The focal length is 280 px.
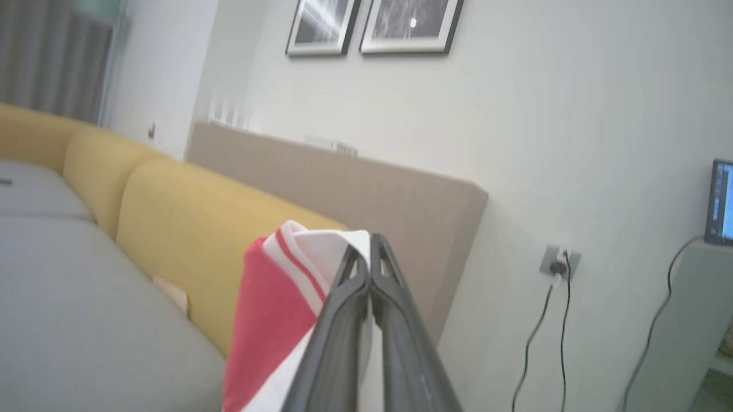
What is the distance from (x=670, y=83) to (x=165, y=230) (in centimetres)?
154.7

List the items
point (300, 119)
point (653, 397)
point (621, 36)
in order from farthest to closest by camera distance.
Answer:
point (300, 119), point (621, 36), point (653, 397)

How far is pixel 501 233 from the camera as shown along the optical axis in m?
0.90

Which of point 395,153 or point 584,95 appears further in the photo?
point 395,153

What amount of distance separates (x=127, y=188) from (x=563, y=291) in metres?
1.66

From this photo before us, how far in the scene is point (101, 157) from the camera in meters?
1.35

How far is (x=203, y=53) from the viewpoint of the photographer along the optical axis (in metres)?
1.48

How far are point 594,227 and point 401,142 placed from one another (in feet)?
2.28

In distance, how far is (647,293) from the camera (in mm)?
697

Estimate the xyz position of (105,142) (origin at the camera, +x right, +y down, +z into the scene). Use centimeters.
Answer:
(-144.6, -42.0, 148.8)

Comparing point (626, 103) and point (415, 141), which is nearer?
point (626, 103)

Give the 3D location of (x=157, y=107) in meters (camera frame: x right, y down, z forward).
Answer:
(-1.345, -0.716, 1.757)

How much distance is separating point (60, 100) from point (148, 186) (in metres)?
2.48

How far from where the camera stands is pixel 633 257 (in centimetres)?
72.0

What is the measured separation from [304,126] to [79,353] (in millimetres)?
1191

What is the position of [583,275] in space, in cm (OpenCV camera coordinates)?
(61.9, 16.5, 77.8)

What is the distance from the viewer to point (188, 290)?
79.8 cm

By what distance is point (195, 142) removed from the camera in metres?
1.48

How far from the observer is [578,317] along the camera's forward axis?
0.78 meters

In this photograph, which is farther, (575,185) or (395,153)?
(395,153)

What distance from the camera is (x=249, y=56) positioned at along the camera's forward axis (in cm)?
166.0

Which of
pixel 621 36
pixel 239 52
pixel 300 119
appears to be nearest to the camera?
pixel 621 36

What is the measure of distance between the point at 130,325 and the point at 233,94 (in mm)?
1448
